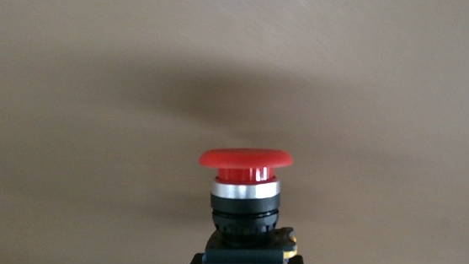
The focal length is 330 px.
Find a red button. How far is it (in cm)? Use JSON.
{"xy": [242, 166], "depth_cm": 13.3}
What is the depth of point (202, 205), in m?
0.26
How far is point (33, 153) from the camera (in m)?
0.24
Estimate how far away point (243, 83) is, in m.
0.24
